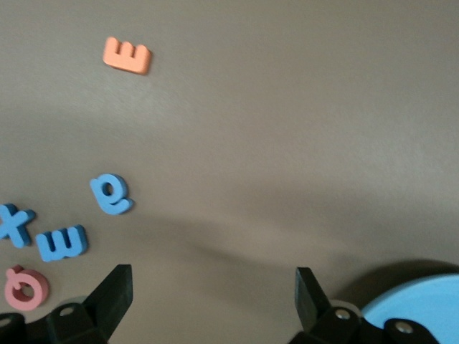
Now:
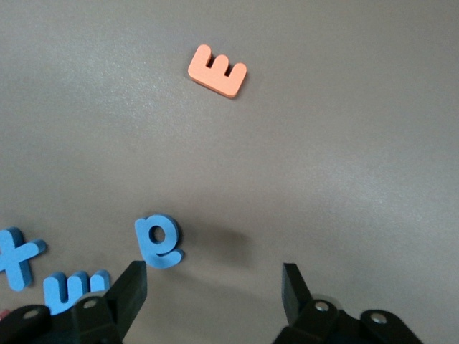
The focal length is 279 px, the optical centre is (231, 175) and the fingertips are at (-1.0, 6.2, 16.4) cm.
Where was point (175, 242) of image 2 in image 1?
[123, 192]
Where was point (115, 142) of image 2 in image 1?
[65, 126]
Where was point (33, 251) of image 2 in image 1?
[24, 217]
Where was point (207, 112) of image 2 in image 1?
[127, 88]
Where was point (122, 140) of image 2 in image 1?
[70, 124]
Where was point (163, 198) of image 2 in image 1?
[107, 161]
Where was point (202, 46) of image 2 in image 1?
[109, 38]
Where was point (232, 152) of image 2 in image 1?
[153, 117]
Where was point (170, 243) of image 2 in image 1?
[119, 193]
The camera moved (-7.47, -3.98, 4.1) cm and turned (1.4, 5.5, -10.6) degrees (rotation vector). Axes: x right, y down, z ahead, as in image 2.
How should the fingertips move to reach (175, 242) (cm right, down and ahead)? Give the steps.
Same point in image 1: (123, 192)
Lens distortion: small
With the camera's turn undone = (123, 192) rotated by (-1.4, -5.5, 10.6) degrees = (89, 176)
Disparity in x = 89 - 175 = -86 px
Pixels from centre = 89 - 231 = -142 px
Depth = (focal length * move right - pixels from centre * move ahead) / disparity = (279 * (-7.47) - (-142) * 4.1) / (-86) = (-2084.13 - (-582.2)) / (-86) = -1501.93 / (-86) = 17.5 cm
Right of the camera = (x - centre x) * depth / focal length = (175 - 231) * 17.5 / 279 = -3.5 cm
Down from the camera = (y - centre y) * depth / focal length = (242 - 175) * 17.5 / 279 = 4.2 cm
From the fingertips = (right, down, depth) - fingertips = (-3.5, 4.2, 17.5) - (-1.0, 6.2, 16.4) = (-2.5, -2.0, 1.1) cm
Would closing now pinch that exact spot? no
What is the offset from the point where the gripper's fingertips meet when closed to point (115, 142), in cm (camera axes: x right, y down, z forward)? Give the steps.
Same point in image 1: (65, 126)
Lens distortion: small
With the camera's turn undone = (65, 126) rotated by (-1.4, -5.5, 10.6) degrees = (40, 96)
Disparity in x = 40 - 115 = -75 px
Pixels from centre = 40 - 231 = -191 px
Depth = (focal length * move right - pixels from centre * move ahead) / disparity = (279 * (-7.47) - (-191) * 4.1) / (-75) = (-2084.13 - (-783.1)) / (-75) = -1301.03 / (-75) = 17.3 cm
Right of the camera = (x - centre x) * depth / focal length = (115 - 231) * 17.3 / 279 = -7.2 cm
Down from the camera = (y - centre y) * depth / focal length = (142 - 175) * 17.3 / 279 = -2.0 cm
From the fingertips = (right, down, depth) - fingertips = (-7.2, -2.0, 17.3) - (-1.0, 6.2, 16.4) = (-6.2, -8.2, 0.9) cm
Would closing now pinch that exact spot? no
